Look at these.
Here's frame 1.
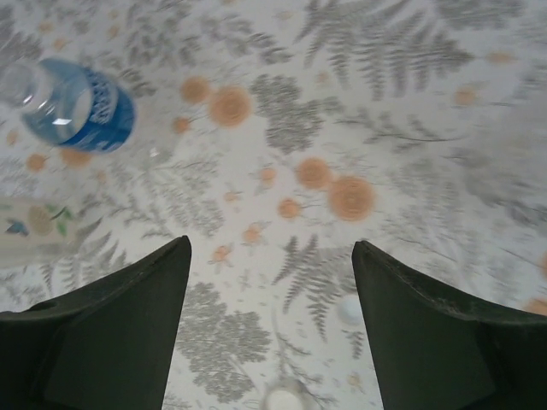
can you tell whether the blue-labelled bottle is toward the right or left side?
left

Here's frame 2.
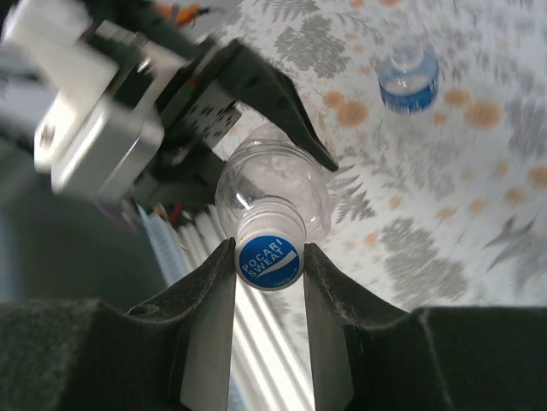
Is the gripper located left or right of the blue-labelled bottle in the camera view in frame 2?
left

